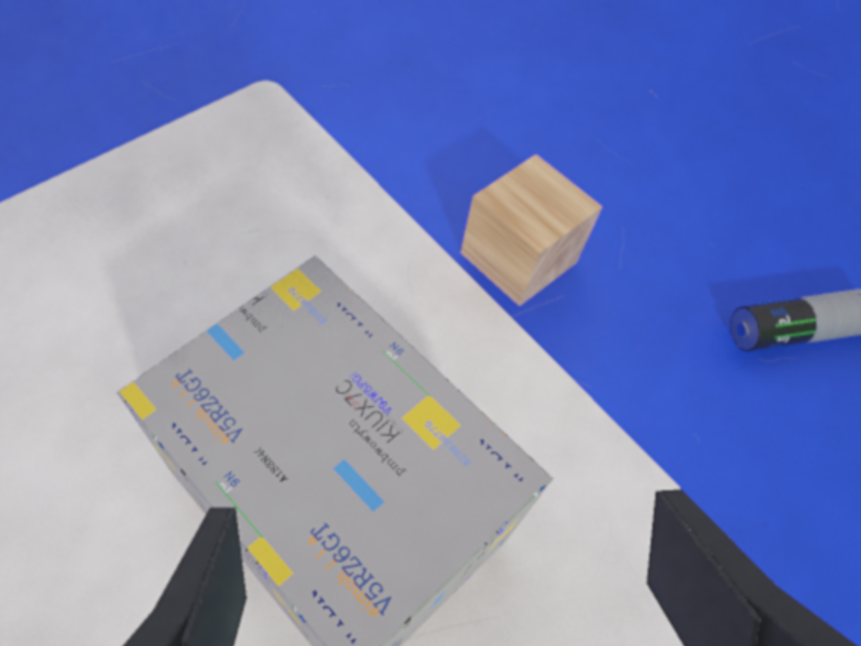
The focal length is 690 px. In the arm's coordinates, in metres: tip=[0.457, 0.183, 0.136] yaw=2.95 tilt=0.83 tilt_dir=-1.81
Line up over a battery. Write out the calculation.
Battery: pixel (796, 321)
Going straight down, the gripper lands at: (415, 608)
Error right in the image: about 0.182 m
Error up in the image: about 0.128 m
Image right, in the arm's axes = (cos(yaw), sin(yaw)) = (cos(2.95), sin(2.95)) = (-0.982, 0.190)
Image up, in the arm's axes = (-sin(yaw), cos(yaw)) = (-0.190, -0.982)
Move = error right * image right + error up * image up = 0.182 * (-0.982, 0.190) + 0.128 * (-0.190, -0.982) = (-0.203, -0.091) m
Goal = tip + move = (0.457, 0.183) + (-0.203, -0.091) = (0.254, 0.092) m
Distance to move = sqrt((-0.203)^2 + (-0.091)^2) = 0.222 m
Already lined up (within 0.02 m)? 0.222 >= 0.02, so no
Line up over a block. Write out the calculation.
Block: pixel (529, 228)
Going straight down, the gripper lands at: (415, 608)
Error right in the image: about 0.061 m
Error up in the image: about 0.163 m
Image right, in the arm's axes = (cos(yaw), sin(yaw)) = (cos(2.95), sin(2.95)) = (-0.982, 0.190)
Image up, in the arm's axes = (-sin(yaw), cos(yaw)) = (-0.190, -0.982)
Move = error right * image right + error up * image up = 0.061 * (-0.982, 0.190) + 0.163 * (-0.190, -0.982) = (-0.091, -0.148) m
Goal = tip + move = (0.457, 0.183) + (-0.091, -0.148) = (0.366, 0.035) m
Distance to move = sqrt((-0.091)^2 + (-0.148)^2) = 0.174 m
Already lined up (within 0.02 m)? 0.174 >= 0.02, so no
